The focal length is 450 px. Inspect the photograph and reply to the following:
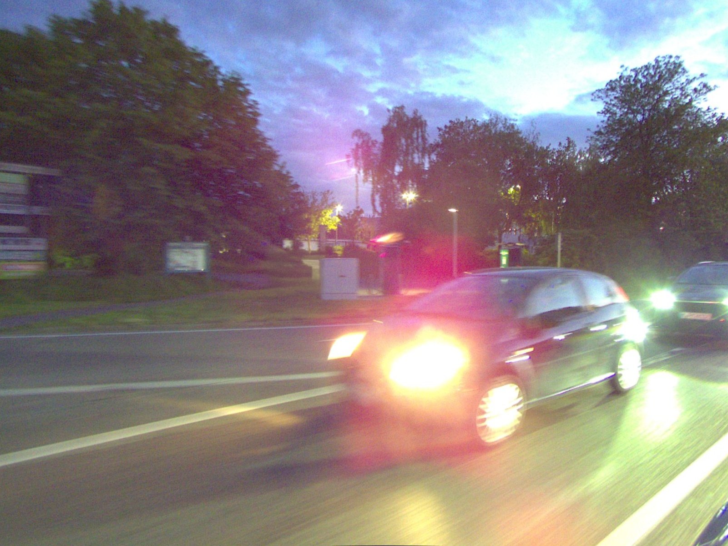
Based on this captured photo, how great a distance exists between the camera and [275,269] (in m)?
23.9

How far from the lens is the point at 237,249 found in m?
40.5

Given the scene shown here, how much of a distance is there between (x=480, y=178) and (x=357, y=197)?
37.2 ft

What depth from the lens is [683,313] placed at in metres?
8.06

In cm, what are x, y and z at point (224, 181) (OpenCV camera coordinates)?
(-729, -463, 2411)

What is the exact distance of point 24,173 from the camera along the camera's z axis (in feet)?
68.1

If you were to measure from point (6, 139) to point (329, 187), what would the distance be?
182ft

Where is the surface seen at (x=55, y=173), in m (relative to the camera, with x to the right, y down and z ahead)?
(-14.10, -4.40, 21.41)

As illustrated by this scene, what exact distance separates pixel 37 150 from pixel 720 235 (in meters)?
52.9

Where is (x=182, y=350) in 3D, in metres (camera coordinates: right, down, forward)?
(-3.22, 1.32, 8.22)

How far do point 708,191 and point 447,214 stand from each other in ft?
63.8

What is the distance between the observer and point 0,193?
66.7 feet

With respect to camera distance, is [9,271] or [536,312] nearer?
[536,312]

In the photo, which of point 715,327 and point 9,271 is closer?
point 715,327

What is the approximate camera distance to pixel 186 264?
73.6ft

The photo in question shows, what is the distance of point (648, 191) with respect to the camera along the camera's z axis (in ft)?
112

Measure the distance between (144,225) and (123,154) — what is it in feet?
9.75

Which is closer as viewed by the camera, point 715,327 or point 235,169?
point 715,327

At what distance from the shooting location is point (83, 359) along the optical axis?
299 inches

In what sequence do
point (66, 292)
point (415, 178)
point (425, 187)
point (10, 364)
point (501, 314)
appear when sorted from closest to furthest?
1. point (501, 314)
2. point (10, 364)
3. point (66, 292)
4. point (415, 178)
5. point (425, 187)

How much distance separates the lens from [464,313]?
4215 millimetres

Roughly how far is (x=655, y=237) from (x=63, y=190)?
35027mm

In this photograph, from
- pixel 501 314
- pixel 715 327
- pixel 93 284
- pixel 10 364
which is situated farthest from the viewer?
pixel 93 284
